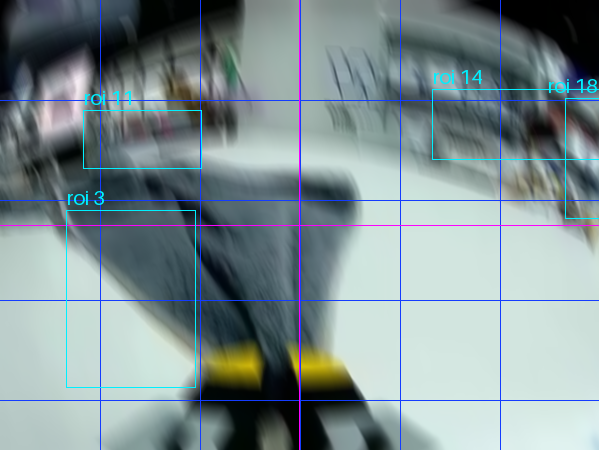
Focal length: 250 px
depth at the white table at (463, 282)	19.7 cm
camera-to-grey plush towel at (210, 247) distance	18.2 cm
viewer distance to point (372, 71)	206.8 cm
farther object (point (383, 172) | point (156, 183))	point (383, 172)
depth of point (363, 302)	17.1 cm
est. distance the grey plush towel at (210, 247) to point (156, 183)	16.8 cm
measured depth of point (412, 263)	22.2 cm
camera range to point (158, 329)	12.7 cm
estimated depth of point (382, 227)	28.8 cm
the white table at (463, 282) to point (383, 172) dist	42.4 cm
